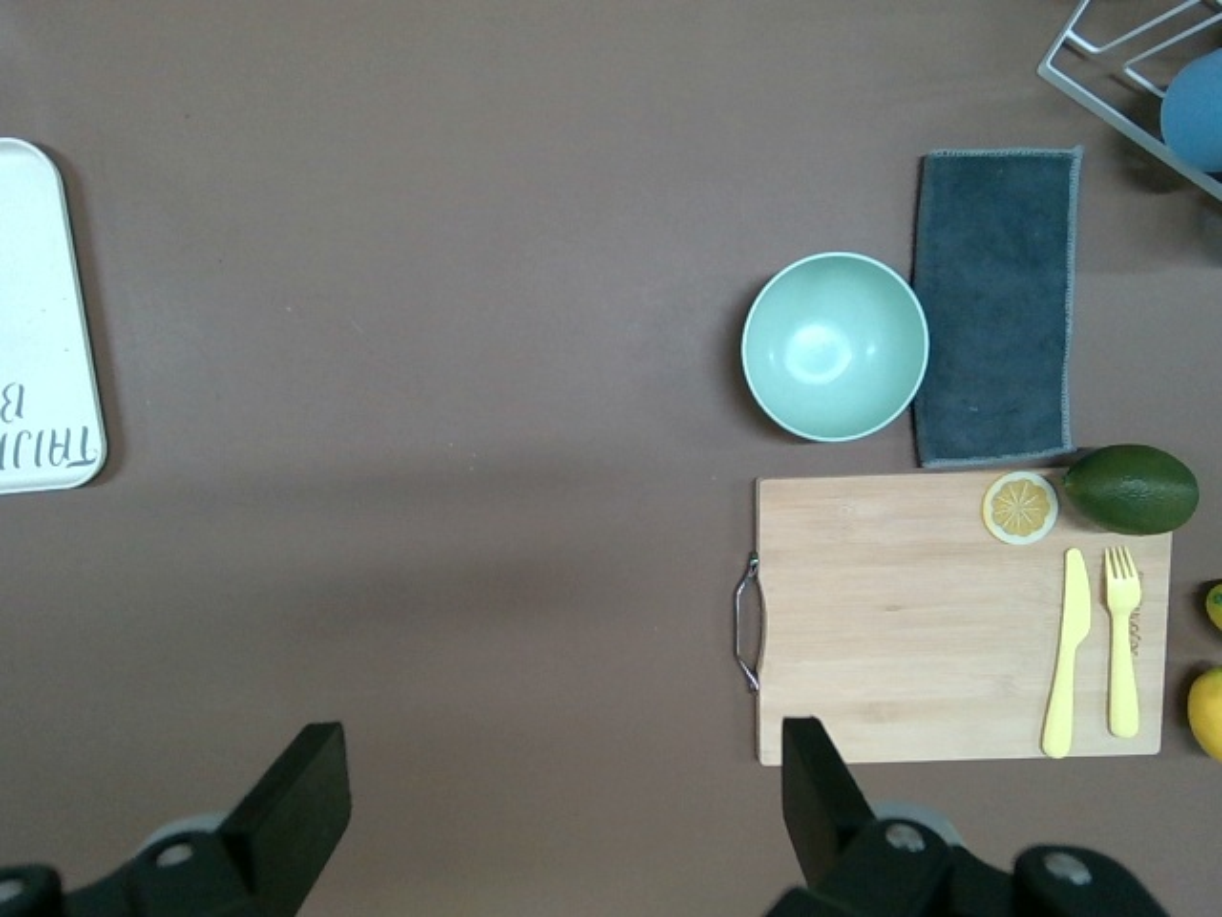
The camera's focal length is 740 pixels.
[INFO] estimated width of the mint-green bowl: 13 cm.
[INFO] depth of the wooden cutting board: 59 cm.
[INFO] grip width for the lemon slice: 6 cm.
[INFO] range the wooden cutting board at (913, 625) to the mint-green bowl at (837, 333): 24 cm.
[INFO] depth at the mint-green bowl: 56 cm.
